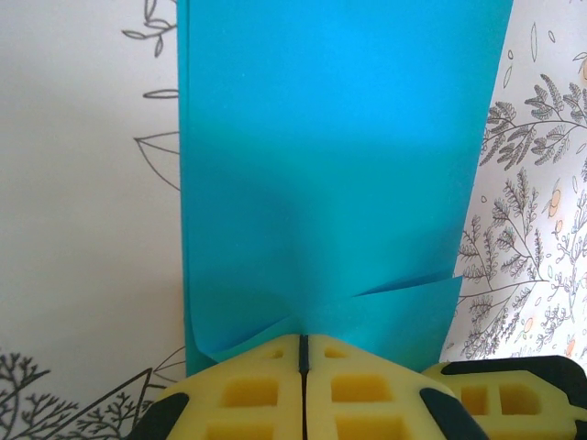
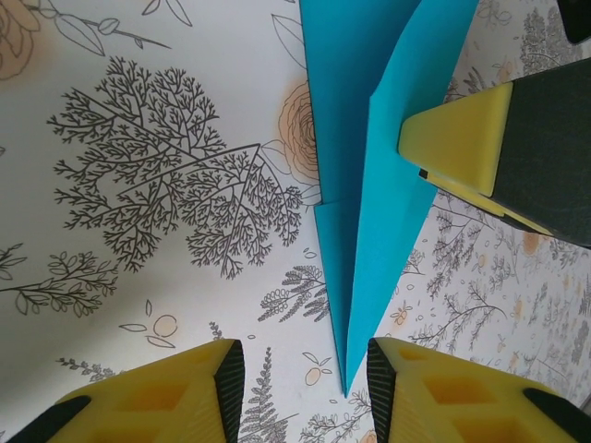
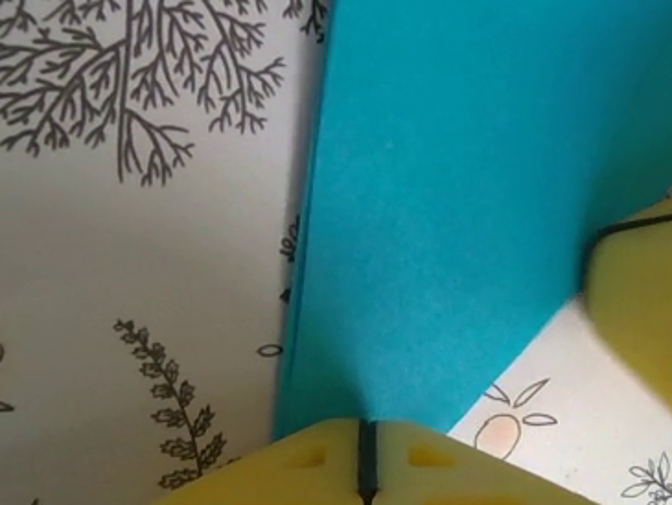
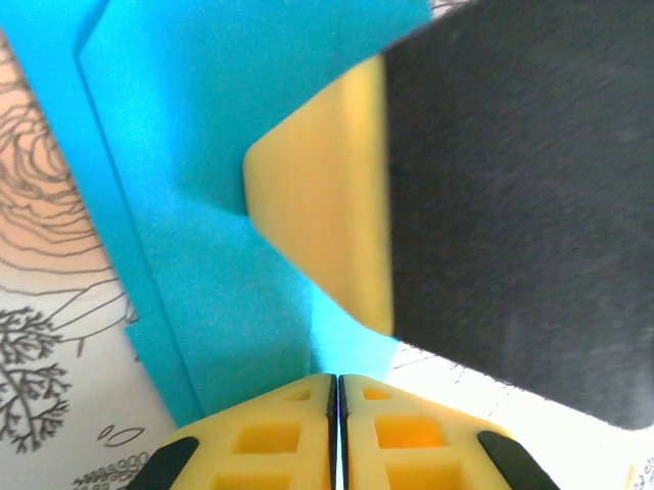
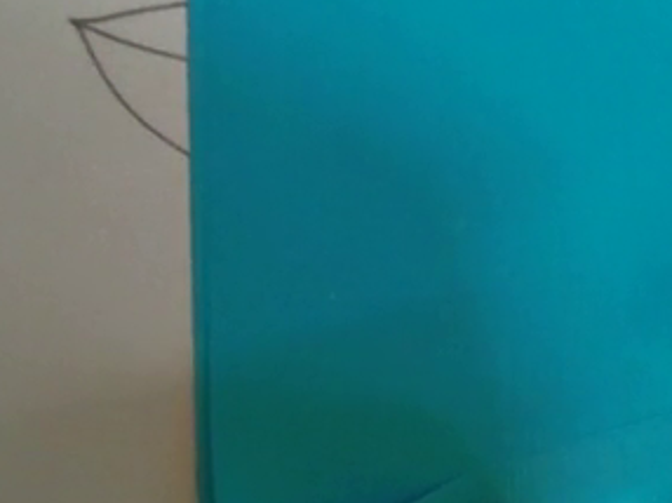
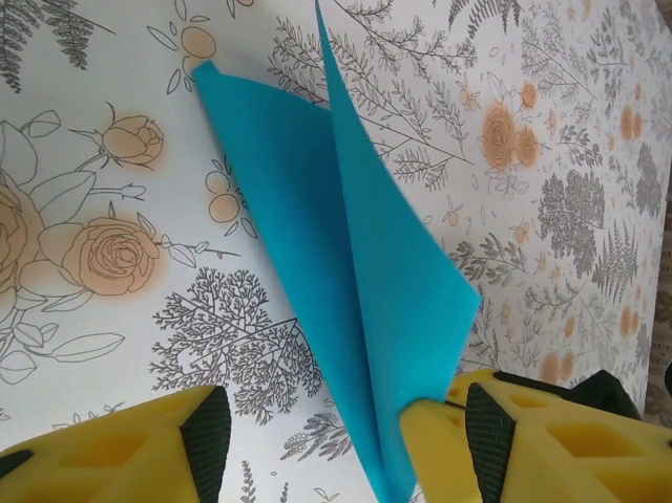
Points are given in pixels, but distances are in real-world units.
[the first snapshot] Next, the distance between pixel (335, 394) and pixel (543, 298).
Around 18.0 cm.
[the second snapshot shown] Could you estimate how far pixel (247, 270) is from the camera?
I'd estimate 13.0 cm.
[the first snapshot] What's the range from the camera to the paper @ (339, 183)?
8.9 cm.
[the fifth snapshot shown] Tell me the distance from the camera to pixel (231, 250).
7.3 cm from the camera.
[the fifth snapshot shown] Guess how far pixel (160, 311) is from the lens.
It's 7.2 cm away.
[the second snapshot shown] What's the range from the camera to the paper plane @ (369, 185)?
The camera is 13.6 cm from the paper plane @ (369, 185).
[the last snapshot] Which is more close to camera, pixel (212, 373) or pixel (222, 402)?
The closer one is pixel (222, 402).
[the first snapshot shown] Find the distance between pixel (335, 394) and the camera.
About 7.0 cm.
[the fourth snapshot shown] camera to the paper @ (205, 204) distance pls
About 7.5 cm from the camera.
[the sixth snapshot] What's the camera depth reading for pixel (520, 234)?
It's 31.6 cm away.
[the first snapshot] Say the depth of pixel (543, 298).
That's 19.5 cm.
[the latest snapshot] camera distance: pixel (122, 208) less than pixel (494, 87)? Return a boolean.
true
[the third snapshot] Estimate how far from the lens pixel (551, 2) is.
The camera is 9.6 cm from pixel (551, 2).
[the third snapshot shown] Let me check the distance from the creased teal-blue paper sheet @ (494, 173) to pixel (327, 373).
Around 3.5 cm, point to point.
